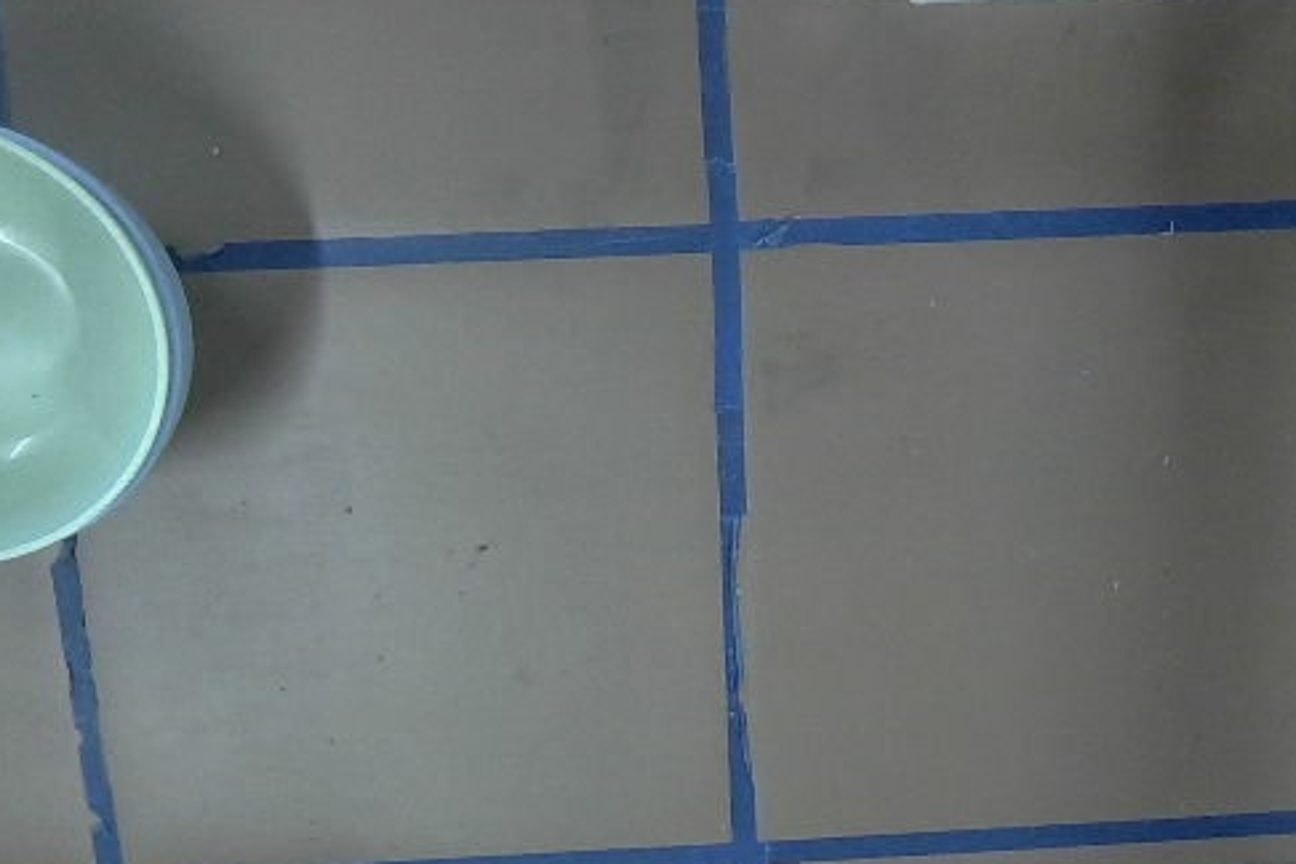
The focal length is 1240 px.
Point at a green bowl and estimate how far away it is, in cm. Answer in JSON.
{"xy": [49, 348], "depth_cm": 42.7}
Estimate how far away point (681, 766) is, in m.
0.479
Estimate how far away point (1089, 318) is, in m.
0.449
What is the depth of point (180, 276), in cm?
43.4
